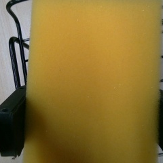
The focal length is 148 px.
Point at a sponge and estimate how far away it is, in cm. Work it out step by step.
Position in the image: (91, 78)
Edges: (27, 79), (159, 83)
Span in the image = √((159 - 27)² + (83 - 79)²) = 132 px
Actual span ≈ 6.4 cm
Distance from the camera = focal length × actual span / span in the image = 148 × 6.4 / 132 = 7.2 cm
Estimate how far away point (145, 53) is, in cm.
6.7
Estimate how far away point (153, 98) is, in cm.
7.0
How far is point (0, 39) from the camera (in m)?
0.164
